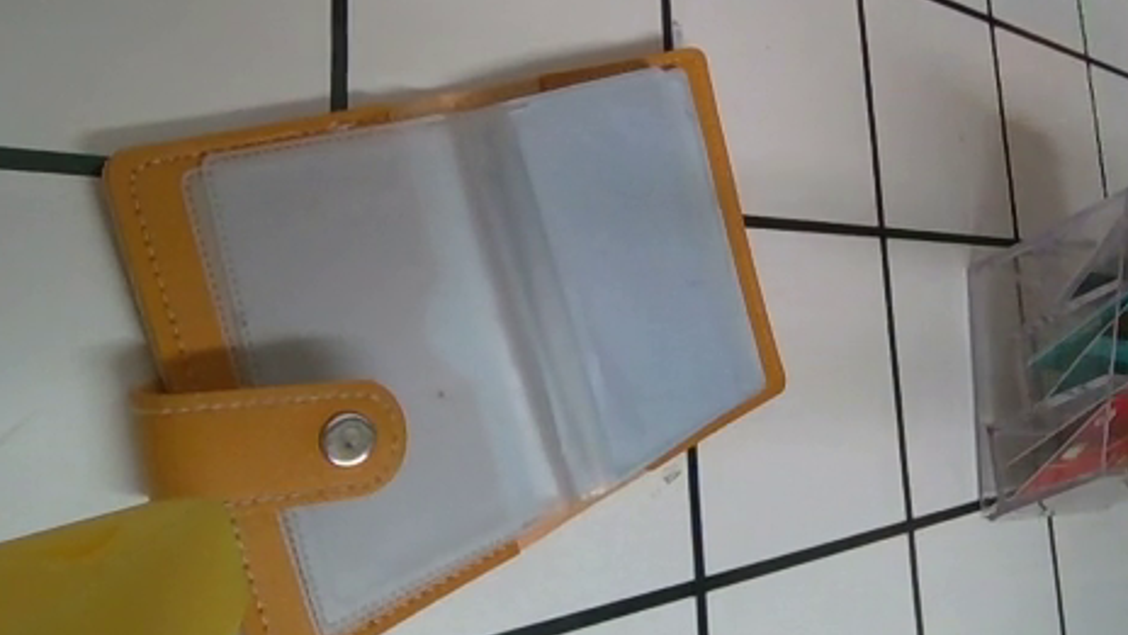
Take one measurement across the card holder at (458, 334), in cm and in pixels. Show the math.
Physical size ≈ 10.4 cm
Edges: (404, 101), (489, 567)
Apparent size = √((489 − 404)² + (567 − 101)²) = 474 px
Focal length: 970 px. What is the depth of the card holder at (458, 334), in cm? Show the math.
Depth = focal length × physical size / apparent size = 970 × 10.4 / 474 = 21.3 cm
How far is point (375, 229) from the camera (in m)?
0.201
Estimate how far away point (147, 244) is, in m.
0.172
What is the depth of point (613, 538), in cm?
23.9
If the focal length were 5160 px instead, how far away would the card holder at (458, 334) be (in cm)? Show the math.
Depth = focal length × physical size / apparent size = 5160 × 10.4 / 474 = 113.2 cm
